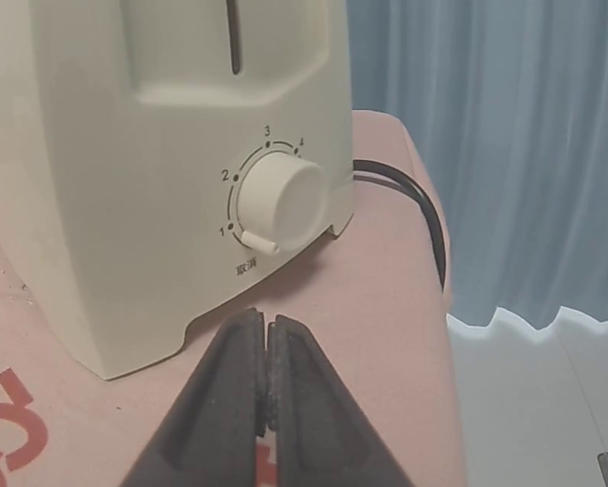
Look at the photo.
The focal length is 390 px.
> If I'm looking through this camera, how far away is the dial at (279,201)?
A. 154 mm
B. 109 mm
B
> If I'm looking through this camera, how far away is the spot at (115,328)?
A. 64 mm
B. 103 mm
B
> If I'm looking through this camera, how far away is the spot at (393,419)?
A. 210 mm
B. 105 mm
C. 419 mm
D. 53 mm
B
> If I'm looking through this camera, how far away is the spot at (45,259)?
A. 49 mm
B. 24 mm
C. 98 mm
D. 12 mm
C
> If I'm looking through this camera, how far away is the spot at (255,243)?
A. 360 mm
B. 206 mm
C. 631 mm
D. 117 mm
D
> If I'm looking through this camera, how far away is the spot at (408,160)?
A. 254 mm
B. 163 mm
A
